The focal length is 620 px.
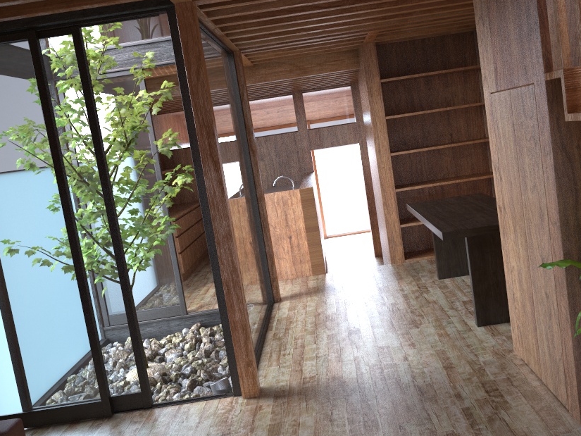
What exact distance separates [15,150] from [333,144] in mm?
5732

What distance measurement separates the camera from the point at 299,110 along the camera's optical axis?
8852mm

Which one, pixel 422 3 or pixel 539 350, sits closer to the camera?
pixel 539 350

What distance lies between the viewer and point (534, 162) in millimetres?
2870

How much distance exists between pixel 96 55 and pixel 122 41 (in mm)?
1122

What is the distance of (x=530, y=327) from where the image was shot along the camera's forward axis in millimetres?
3338

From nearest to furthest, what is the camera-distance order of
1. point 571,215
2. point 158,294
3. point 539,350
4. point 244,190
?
point 571,215 < point 539,350 < point 244,190 < point 158,294

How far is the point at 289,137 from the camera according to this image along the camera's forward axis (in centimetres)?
891

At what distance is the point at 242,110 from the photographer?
5551 mm

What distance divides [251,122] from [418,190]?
2215mm

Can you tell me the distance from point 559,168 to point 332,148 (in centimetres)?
853

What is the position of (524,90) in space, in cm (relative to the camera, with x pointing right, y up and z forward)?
(110, 60, 286)

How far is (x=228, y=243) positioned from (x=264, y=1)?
1442 millimetres

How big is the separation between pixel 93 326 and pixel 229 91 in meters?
2.25

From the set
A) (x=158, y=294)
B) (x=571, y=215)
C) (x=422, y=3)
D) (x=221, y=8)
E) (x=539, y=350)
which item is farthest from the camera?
(x=158, y=294)

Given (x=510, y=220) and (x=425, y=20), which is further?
(x=425, y=20)

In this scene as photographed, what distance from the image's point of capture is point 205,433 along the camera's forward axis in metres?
3.38

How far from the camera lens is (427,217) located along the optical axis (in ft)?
15.7

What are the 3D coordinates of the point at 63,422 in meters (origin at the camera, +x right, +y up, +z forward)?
(-1.36, -1.22, 3.84)

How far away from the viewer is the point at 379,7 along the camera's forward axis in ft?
14.5

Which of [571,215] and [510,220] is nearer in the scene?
[571,215]

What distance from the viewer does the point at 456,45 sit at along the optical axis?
259 inches

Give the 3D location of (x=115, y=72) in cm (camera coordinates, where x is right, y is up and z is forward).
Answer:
(-155, 128, 560)
